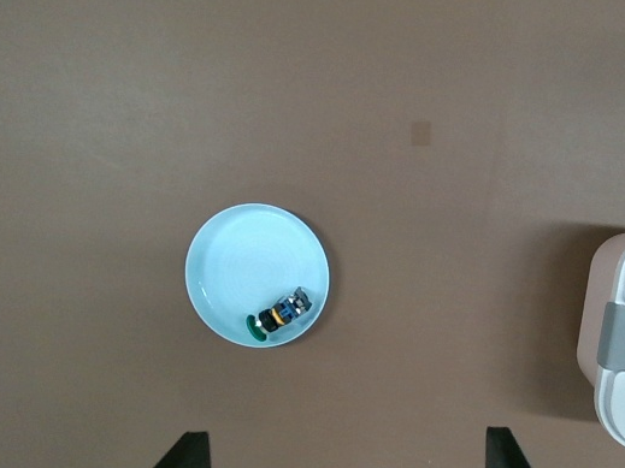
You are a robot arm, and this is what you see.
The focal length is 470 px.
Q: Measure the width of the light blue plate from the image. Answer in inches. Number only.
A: 7.3
